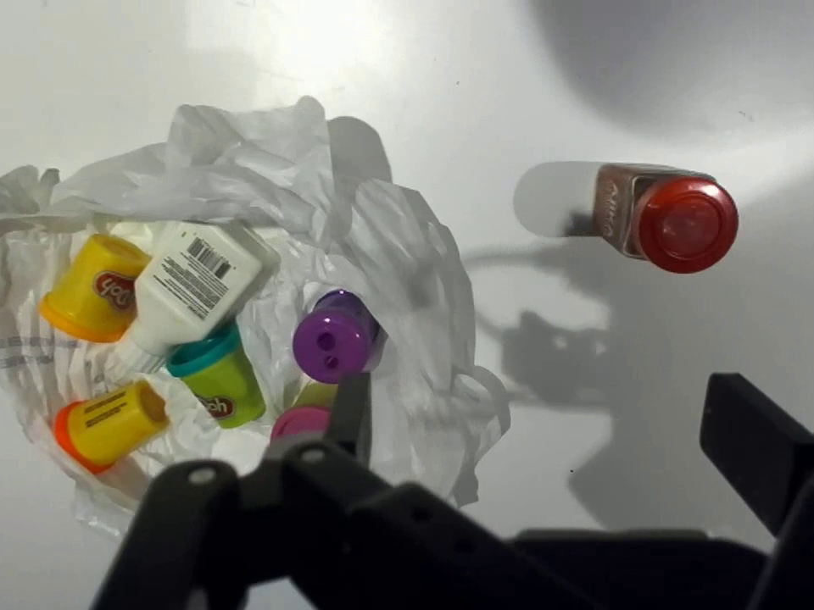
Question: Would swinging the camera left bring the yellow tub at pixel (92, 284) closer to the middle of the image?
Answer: yes

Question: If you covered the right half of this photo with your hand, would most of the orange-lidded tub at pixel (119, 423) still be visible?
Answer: yes

